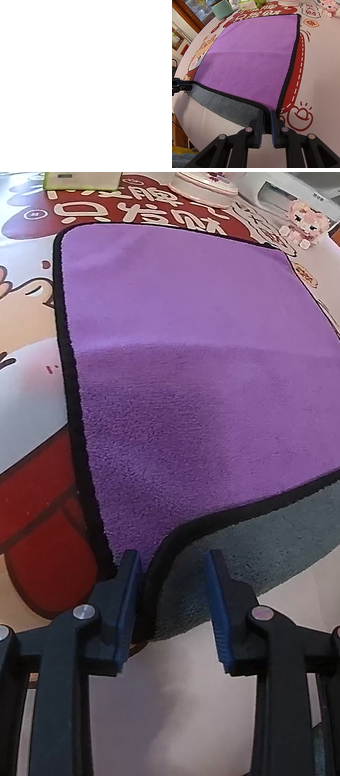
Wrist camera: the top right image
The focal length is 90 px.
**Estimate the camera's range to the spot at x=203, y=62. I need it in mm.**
255 millimetres

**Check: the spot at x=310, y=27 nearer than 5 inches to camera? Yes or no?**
no

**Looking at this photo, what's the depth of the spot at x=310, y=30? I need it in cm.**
16.7 centimetres

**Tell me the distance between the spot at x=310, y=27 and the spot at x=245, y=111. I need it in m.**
0.266 metres

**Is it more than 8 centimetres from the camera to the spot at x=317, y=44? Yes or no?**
yes

